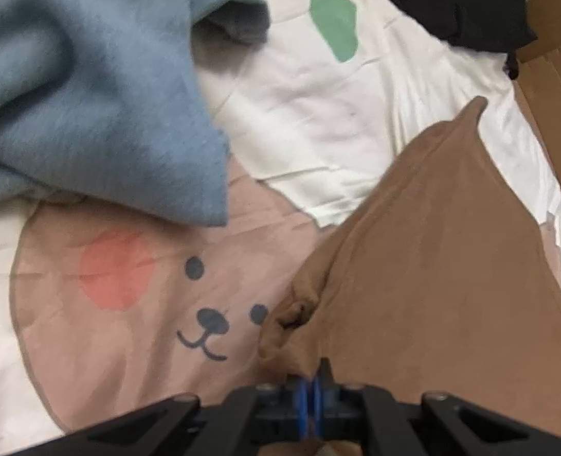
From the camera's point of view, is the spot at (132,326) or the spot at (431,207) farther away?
spot at (431,207)

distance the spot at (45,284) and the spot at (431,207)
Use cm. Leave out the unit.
24.0

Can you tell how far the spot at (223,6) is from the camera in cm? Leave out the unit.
18.8

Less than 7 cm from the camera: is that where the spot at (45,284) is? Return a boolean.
False

